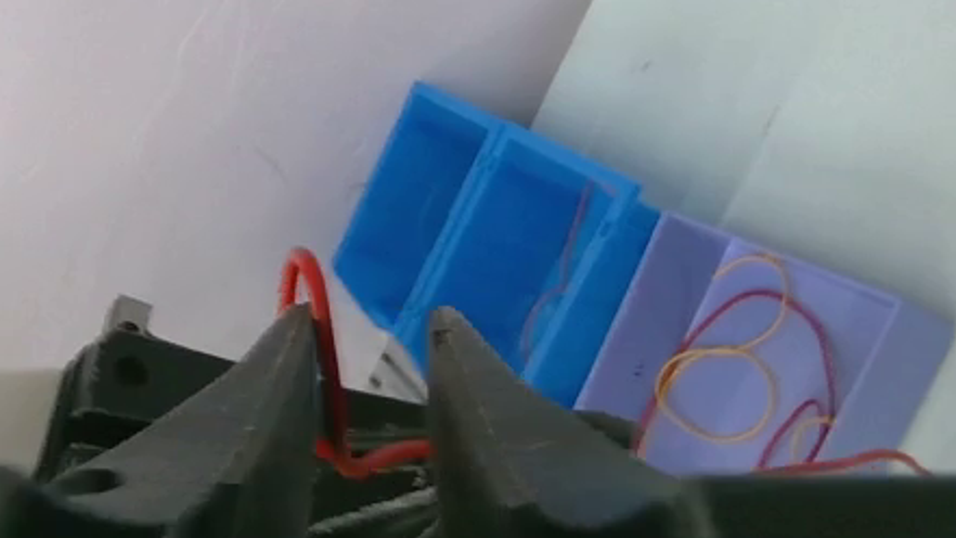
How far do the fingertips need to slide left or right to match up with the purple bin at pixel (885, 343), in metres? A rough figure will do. Right 0.27 metres.
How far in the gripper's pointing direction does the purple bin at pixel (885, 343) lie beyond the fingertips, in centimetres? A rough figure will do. Approx. 15 centimetres.
